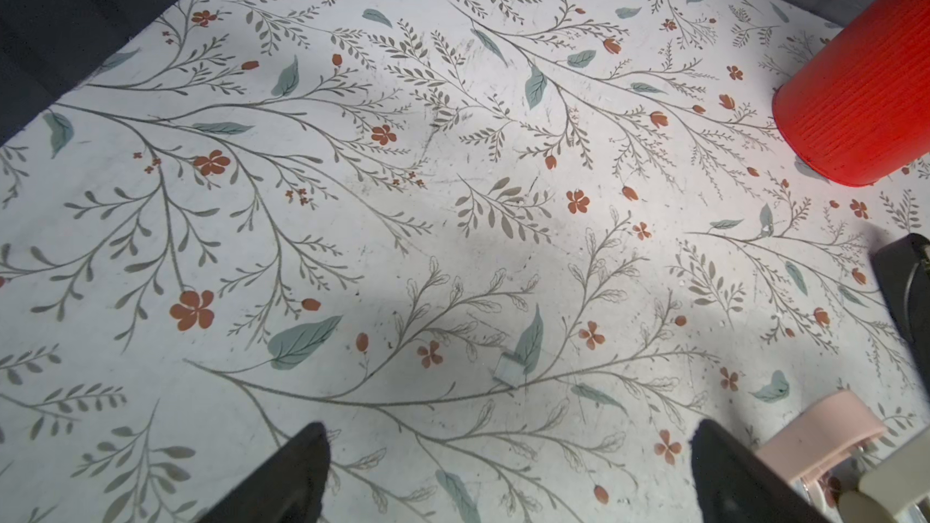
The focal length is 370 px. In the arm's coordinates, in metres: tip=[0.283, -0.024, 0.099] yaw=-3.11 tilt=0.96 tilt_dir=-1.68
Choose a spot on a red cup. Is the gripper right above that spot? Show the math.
Red cup: pixel (929, 64)
Spot straight below the gripper: (470, 442)
Offset right in the picture: about 0.261 m
Offset up in the picture: about 0.187 m
Picture right, in the arm's axes = (cos(yaw), sin(yaw)) = (cos(-3.11), sin(-3.11)) = (-1.000, -0.032)
Picture up, in the arm's axes = (-sin(yaw), cos(yaw)) = (0.032, -1.000)
Move = offset right * picture right + offset up * picture up = 0.261 * (-1.000, -0.032) + 0.187 * (0.032, -1.000) = (-0.255, -0.195) m
New position = tip + move = (0.283, -0.024) + (-0.255, -0.195) = (0.028, -0.219) m
Distance to move = sqrt((-0.255)^2 + (-0.195)^2) = 0.321 m
Lined up (within 0.02 m)? 0.321 >= 0.02, so no
